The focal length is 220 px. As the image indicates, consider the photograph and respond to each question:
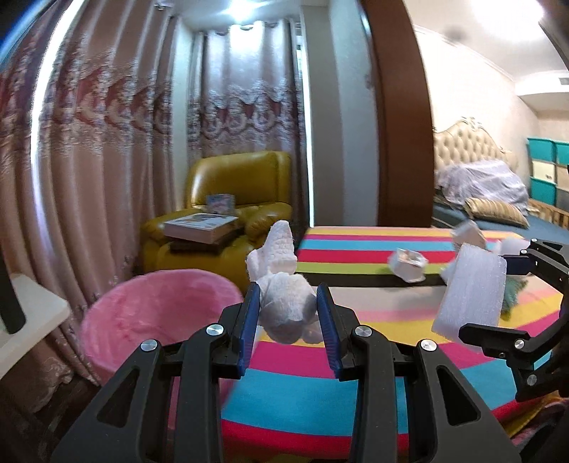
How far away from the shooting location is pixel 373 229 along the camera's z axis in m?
0.597

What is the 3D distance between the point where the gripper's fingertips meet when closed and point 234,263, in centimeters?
91.2

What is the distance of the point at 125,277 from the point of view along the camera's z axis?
3.357 feet

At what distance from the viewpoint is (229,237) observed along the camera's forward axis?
118.3 centimetres

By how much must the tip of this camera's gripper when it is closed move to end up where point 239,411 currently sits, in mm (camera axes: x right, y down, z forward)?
(-41, 120, 13)

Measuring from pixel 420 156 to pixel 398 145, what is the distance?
0.118m

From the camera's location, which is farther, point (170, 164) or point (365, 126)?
point (170, 164)

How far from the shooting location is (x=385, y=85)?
67.2 cm

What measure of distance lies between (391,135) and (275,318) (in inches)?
34.53

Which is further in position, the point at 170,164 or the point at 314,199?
the point at 314,199

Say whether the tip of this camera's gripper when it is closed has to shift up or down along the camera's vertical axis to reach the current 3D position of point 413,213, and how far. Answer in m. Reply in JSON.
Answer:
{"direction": "up", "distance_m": 0.128}

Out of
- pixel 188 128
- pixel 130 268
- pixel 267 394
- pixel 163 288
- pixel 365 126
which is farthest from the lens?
pixel 188 128

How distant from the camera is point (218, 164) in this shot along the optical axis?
158.5cm

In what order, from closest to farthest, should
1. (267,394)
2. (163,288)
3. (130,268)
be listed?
(267,394)
(163,288)
(130,268)

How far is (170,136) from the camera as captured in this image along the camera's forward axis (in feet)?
4.299

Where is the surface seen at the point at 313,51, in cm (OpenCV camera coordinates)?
(21.1, -146.8, 129.0)

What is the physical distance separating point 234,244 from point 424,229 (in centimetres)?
87.9

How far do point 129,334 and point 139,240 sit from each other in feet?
3.750

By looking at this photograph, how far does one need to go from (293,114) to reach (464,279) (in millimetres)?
1830

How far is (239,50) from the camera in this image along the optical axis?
1447 millimetres

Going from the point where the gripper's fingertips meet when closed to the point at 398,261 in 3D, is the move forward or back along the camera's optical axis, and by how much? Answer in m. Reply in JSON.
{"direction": "forward", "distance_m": 0.189}

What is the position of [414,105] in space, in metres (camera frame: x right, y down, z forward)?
(0.536, -0.547, 0.689)

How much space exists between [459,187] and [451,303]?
6.105 ft

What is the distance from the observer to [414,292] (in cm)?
29.3

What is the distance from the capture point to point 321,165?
1587 mm

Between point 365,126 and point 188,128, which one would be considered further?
point 188,128

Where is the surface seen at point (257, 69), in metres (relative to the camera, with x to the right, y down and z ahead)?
(-0.256, -1.456, 1.518)
